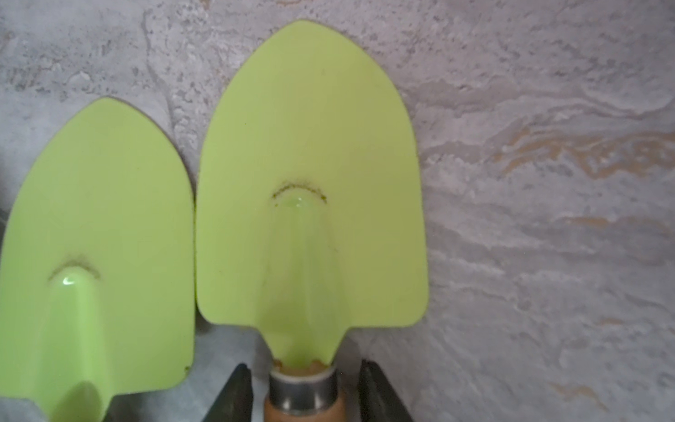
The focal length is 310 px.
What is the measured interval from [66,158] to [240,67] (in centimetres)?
6.7

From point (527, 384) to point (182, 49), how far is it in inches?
6.05

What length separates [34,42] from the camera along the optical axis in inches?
4.32

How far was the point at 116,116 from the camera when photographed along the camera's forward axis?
10.2 centimetres

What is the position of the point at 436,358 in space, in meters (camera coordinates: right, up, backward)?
(0.030, -0.042, -0.098)

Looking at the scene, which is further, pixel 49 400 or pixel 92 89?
pixel 92 89

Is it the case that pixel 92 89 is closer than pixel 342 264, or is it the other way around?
pixel 342 264

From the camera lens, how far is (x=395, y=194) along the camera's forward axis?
0.091 m

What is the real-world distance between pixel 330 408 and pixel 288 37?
106 mm

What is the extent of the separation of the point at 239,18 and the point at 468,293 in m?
0.116

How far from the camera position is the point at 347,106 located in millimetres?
95

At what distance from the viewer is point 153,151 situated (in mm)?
100

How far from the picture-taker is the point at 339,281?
0.282ft

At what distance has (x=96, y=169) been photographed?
0.314 ft

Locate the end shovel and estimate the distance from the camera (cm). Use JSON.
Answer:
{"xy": [311, 184], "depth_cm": 9.0}

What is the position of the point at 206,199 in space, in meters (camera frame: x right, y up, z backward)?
(-0.043, 0.004, -0.096)

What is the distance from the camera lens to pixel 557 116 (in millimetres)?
101
